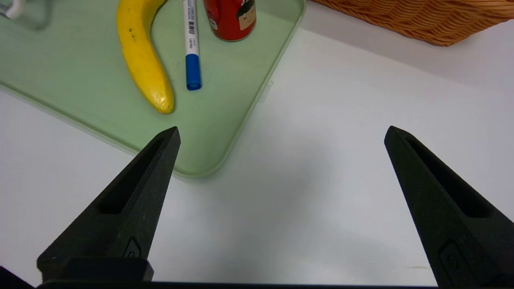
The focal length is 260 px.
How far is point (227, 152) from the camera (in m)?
0.265
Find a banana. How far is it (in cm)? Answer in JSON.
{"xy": [136, 12], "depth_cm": 28.6}
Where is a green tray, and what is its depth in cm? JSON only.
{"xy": [63, 68], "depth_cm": 30.5}
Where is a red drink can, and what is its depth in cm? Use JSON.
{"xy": [231, 13], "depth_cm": 27.1}
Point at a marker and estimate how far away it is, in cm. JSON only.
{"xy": [193, 78], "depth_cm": 28.0}
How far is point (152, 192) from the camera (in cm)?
8.6
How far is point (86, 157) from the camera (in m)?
0.269
